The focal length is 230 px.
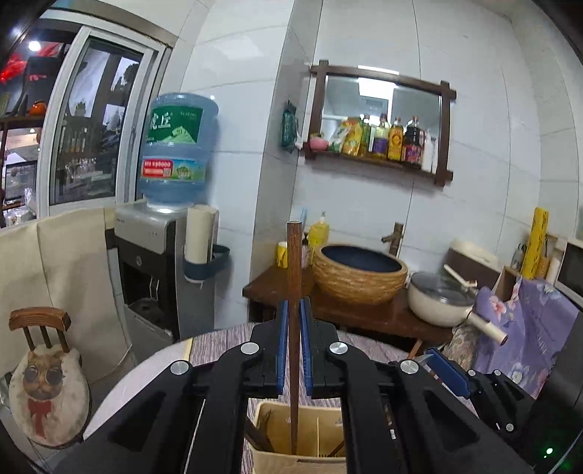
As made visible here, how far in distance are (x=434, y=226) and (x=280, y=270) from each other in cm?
78.5

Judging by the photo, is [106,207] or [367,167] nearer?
[106,207]

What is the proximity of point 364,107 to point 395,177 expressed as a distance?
1.274 feet

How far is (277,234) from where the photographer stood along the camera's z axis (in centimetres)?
104.8

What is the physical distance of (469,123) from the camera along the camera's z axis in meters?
0.799

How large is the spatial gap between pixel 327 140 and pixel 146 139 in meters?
0.773

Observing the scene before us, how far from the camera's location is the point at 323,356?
7.8cm

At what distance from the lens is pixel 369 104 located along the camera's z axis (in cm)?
95.3

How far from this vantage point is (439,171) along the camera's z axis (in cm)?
87.0

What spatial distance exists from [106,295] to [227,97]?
0.924 meters

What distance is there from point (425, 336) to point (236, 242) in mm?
766

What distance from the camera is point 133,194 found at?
77.9 centimetres

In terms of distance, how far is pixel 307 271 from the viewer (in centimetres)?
102.1

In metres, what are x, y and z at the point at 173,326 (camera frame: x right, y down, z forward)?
(-0.423, 0.315, 0.692)

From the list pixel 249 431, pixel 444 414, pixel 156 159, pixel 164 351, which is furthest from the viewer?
pixel 156 159

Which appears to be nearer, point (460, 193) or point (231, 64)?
point (231, 64)

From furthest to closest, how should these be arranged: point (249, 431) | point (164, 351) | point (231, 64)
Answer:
point (231, 64) → point (164, 351) → point (249, 431)

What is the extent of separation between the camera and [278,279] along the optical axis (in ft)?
3.031

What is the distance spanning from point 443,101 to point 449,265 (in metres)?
0.814

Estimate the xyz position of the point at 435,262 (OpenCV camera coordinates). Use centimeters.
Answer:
(73.7, 12.1, 99.4)

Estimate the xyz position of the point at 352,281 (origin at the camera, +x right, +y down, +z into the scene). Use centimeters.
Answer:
(19.7, 14.4, 71.0)

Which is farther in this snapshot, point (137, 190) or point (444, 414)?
point (137, 190)

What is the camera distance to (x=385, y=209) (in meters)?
1.035
